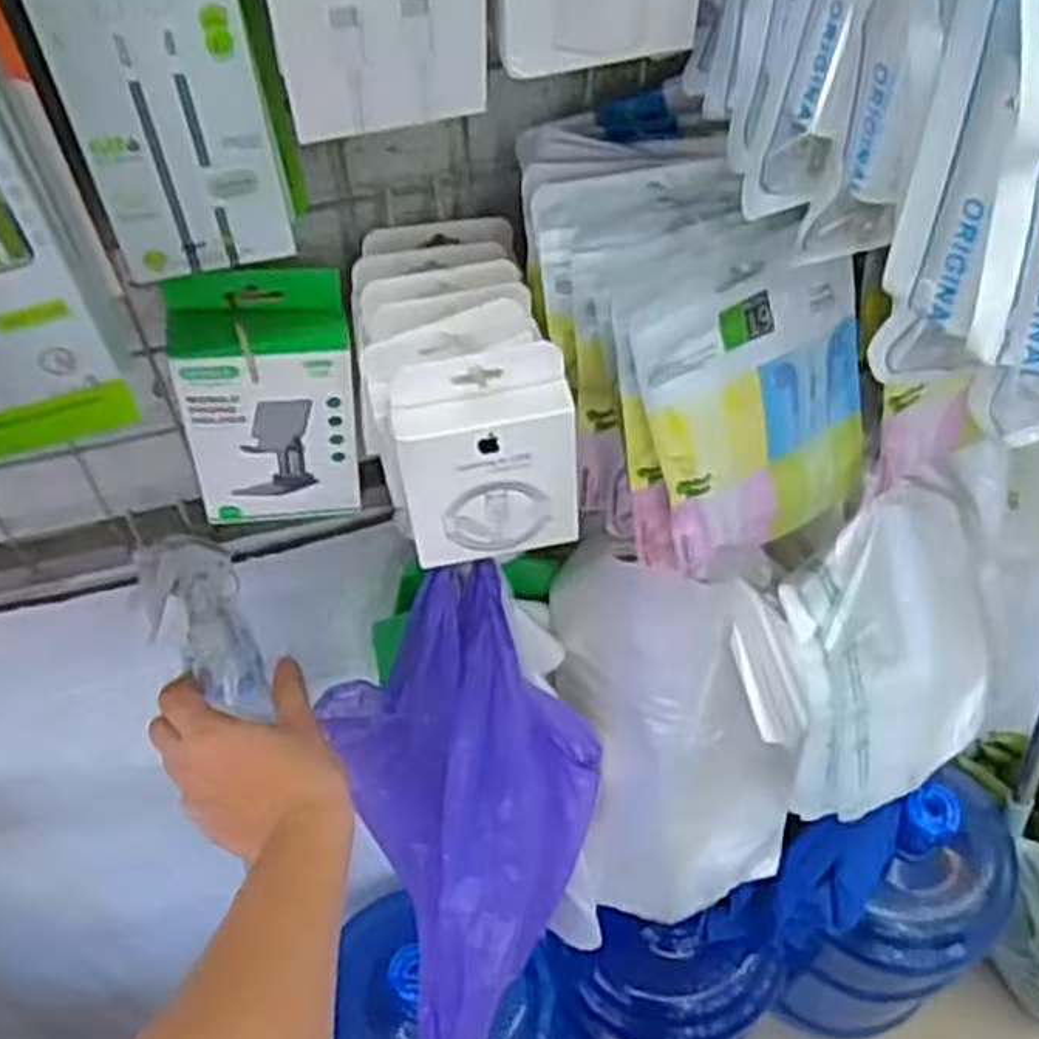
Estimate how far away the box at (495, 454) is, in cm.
47.8
